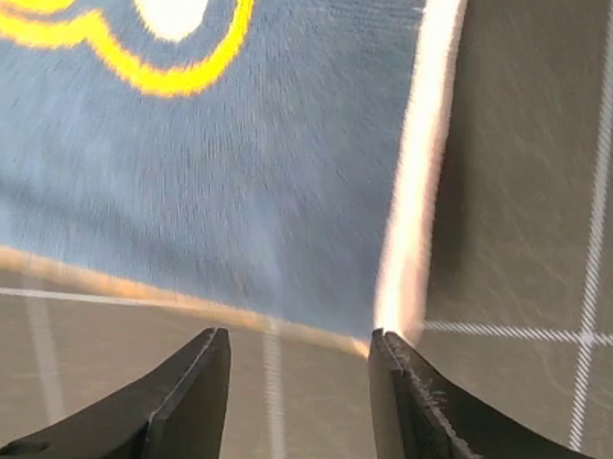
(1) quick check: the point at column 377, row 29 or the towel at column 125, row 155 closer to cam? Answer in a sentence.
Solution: Between the towel at column 125, row 155 and the point at column 377, row 29, the nearer to the camera turns out to be the point at column 377, row 29.
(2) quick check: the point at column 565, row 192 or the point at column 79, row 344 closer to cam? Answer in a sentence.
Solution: Between the point at column 79, row 344 and the point at column 565, row 192, the nearer to the camera turns out to be the point at column 565, row 192.
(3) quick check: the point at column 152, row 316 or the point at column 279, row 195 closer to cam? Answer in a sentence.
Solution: Between the point at column 279, row 195 and the point at column 152, row 316, the nearer to the camera turns out to be the point at column 279, row 195.
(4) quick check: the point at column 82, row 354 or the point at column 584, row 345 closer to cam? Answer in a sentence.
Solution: Between the point at column 584, row 345 and the point at column 82, row 354, the nearer to the camera turns out to be the point at column 584, row 345.
